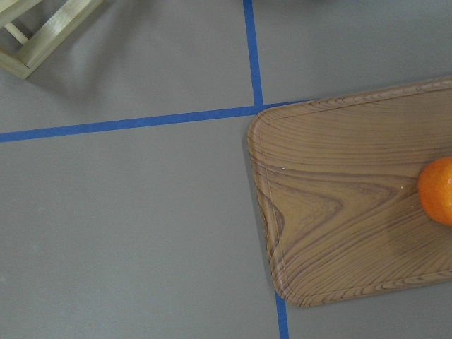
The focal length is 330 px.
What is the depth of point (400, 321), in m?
0.357
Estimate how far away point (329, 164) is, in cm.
35.2
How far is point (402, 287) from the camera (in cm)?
35.0
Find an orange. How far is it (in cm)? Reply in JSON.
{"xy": [435, 178], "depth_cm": 32.9}
